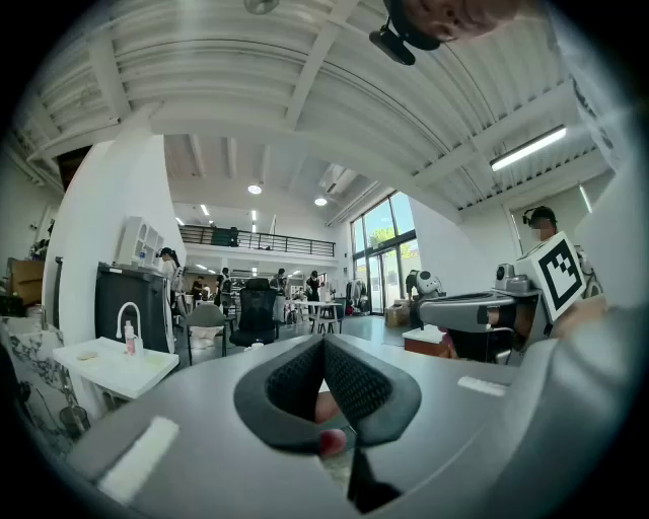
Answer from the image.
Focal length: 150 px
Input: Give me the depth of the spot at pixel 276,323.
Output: 1.75m from the camera.
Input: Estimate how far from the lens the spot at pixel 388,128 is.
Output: Estimated at 1.24m.
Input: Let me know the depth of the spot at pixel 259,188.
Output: About 5.08m from the camera.
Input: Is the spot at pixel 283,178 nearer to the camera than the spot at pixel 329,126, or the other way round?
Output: The spot at pixel 329,126 is closest.
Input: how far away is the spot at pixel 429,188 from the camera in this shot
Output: 2.08m.
